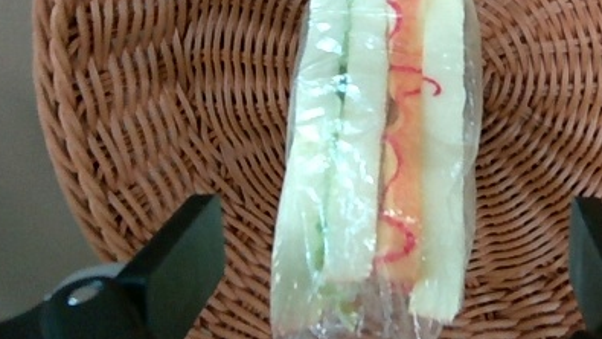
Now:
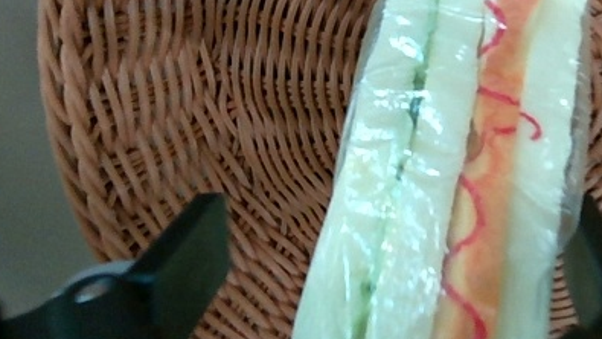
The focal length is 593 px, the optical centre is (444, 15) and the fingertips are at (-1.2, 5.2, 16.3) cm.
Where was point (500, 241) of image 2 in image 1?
[416, 171]
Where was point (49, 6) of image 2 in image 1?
[42, 75]
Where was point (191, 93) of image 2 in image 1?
[176, 131]
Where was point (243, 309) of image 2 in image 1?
[253, 306]
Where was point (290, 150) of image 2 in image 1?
[269, 163]
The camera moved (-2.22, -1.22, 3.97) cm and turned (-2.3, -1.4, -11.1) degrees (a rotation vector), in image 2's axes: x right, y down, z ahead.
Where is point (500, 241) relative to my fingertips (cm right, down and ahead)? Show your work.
In image 1: (416, 171)
Lens distortion: small
Without the rotation = (416, 171) rotated by (2.3, 1.4, 11.1) degrees = (404, 139)
Parallax in y = 139 − 241 = -102 px
Pixels from centre = 139 − 15 = 124 px
Depth = (focal length × move down − pixels from centre × move ahead) ÷ parallax = (593 × (-1.22) − 124 × 3.97) ÷ (-102) = (-723.46 − 492.28) ÷ (-102) = -1215.74 ÷ (-102) = 11.9 cm
Right of the camera = (x − centre x) × depth ÷ focal length = (500 − 444) × 11.9 ÷ 593 = 1.1 cm
Down from the camera = (y − centre y) × depth ÷ focal length = (241 − 15) × 11.9 ÷ 593 = 4.5 cm
From the fingertips = (right, down, depth) − fingertips = (1.1, 4.5, 11.9) − (-1.2, 5.2, 16.3) = (2.3, -0.7, -4.4) cm
If I closed now, would that point be between the fingertips? maybe
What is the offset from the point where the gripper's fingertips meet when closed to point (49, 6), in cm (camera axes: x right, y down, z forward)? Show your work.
In image 1: (42, 75)
Lens distortion: small
Without the rotation = (42, 75) rotated by (2.3, 1.4, 11.1) degrees = (61, -25)
Parallax in y = -25 − 6 = -31 px
Pixels from centre = -25 − 15 = -40 px
Depth = (focal length × move down − pixels from centre × move ahead) ÷ parallax = (593 × (-1.22) − (-40) × 3.97) ÷ (-31) = (-723.46 − (-158.8)) ÷ (-31) = -564.66 ÷ (-31) = 18.2 cm
Right of the camera = (x − centre x) × depth ÷ focal length = (49 − 444) × 18.2 ÷ 593 = -12.1 cm
Down from the camera = (y − centre y) × depth ÷ focal length = (6 − 15) × 18.2 ÷ 593 = -0.3 cm
From the fingertips = (right, down, depth) − fingertips = (-12.1, -0.3, 18.2) − (-1.2, 5.2, 16.3) = (-10.9, -5.5, 1.9) cm
If I closed now, would that point be between the fingertips? no
